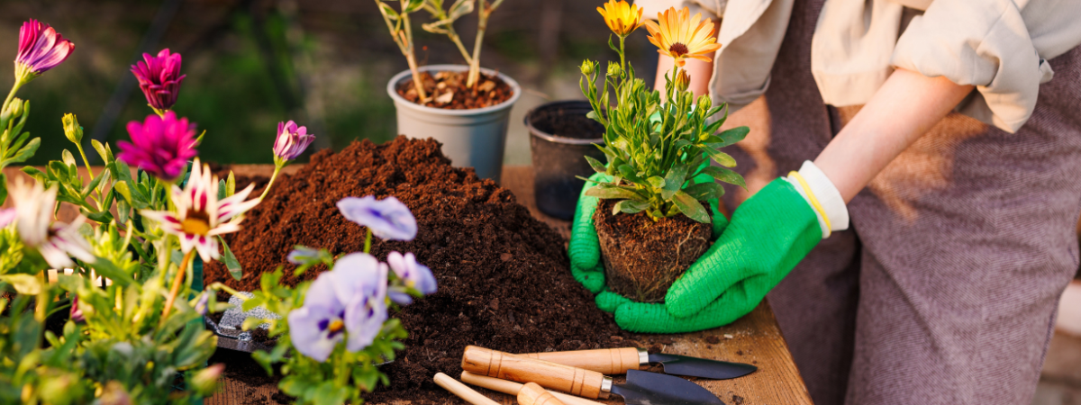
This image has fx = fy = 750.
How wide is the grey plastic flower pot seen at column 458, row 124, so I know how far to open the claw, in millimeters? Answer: 132
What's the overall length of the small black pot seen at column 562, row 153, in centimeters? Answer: 11.7
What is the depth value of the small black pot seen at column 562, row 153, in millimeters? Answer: 729
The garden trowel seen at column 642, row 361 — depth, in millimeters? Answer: 542
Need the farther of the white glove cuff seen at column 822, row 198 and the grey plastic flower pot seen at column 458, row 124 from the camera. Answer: grey plastic flower pot
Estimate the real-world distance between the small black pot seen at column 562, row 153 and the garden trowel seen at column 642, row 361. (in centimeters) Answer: 25.3
